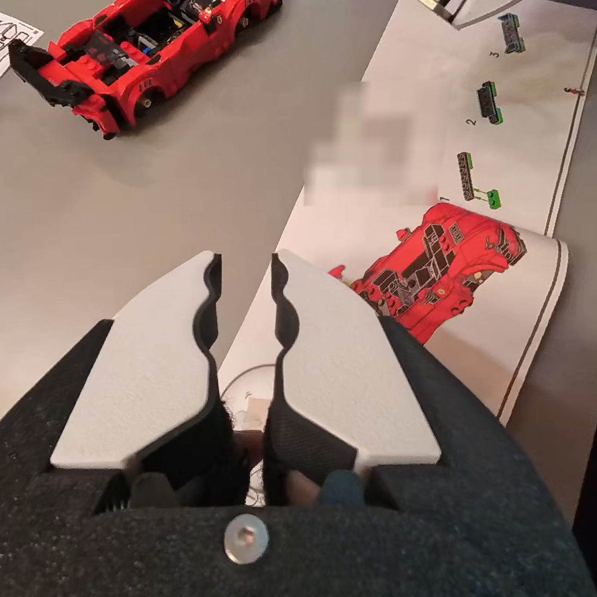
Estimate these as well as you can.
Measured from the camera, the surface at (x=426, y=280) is 7 inches away.
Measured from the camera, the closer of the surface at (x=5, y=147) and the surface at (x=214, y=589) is the surface at (x=214, y=589).
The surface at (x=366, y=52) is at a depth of 10 inches.
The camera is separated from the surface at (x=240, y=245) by 8 inches.
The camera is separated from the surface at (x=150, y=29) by 9 inches.
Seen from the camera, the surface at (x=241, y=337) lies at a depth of 7 inches.
